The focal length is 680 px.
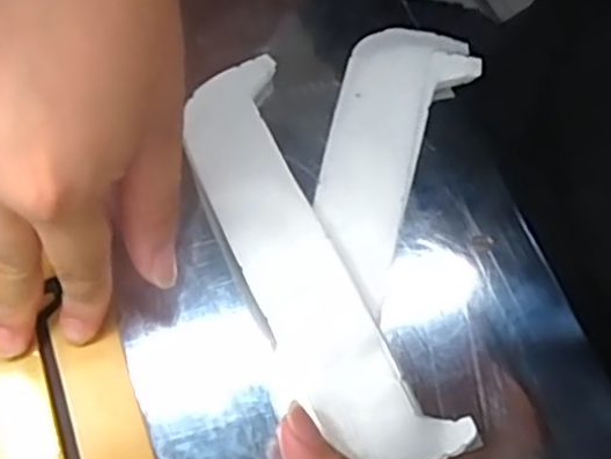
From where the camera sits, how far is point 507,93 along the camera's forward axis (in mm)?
354

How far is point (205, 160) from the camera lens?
0.314m

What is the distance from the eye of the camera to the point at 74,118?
198 millimetres

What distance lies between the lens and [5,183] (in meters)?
0.198

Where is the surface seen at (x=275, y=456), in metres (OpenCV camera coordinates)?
(-0.012, 0.090, 0.266)

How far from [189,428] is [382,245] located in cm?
11.2

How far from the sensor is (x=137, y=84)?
0.698 feet

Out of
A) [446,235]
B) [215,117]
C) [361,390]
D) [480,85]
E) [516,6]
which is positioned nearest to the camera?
[361,390]

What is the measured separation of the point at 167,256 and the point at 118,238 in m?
0.023

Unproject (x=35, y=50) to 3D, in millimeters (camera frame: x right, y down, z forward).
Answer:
(-79, -52, 192)

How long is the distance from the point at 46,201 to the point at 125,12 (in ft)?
0.203

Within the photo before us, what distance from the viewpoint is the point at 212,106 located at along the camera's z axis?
1.058 ft

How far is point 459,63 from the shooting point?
34.6cm

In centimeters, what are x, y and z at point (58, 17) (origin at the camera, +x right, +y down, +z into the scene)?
(-7.1, -6.1, 19.1)

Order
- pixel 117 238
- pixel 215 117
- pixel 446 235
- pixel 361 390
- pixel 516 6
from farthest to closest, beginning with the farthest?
pixel 516 6
pixel 446 235
pixel 215 117
pixel 361 390
pixel 117 238

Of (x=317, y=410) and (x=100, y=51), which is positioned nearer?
(x=100, y=51)

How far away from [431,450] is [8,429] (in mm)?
290

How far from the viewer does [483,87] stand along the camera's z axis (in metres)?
0.355

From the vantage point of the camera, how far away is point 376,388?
0.268 m

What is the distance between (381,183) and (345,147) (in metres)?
0.024

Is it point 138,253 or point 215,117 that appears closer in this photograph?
point 138,253

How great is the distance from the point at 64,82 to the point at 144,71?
0.028 metres

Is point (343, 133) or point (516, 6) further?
point (516, 6)
